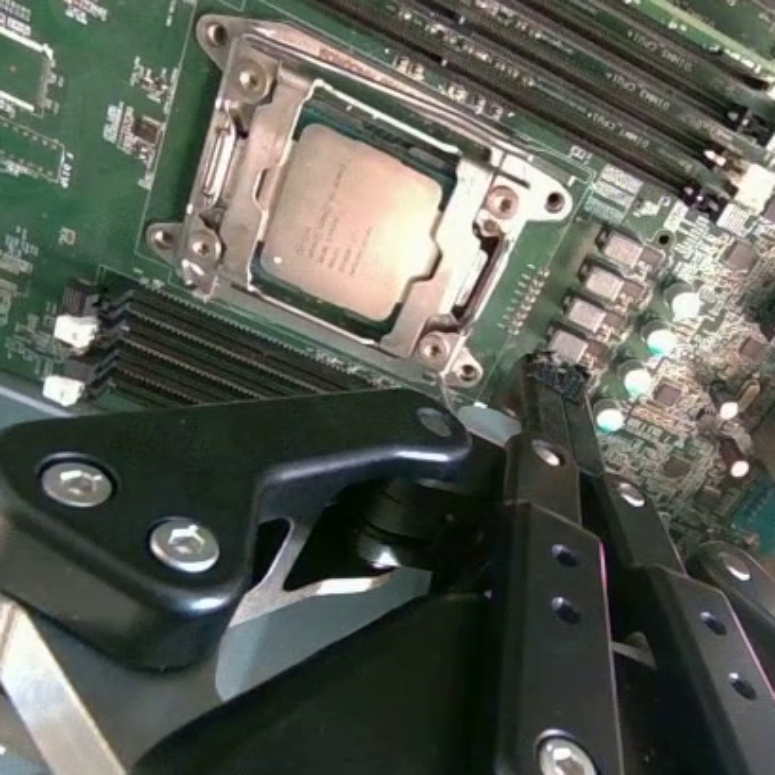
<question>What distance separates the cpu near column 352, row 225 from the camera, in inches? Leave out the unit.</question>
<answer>7.8</answer>
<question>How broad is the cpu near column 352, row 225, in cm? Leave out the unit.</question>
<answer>4.5</answer>
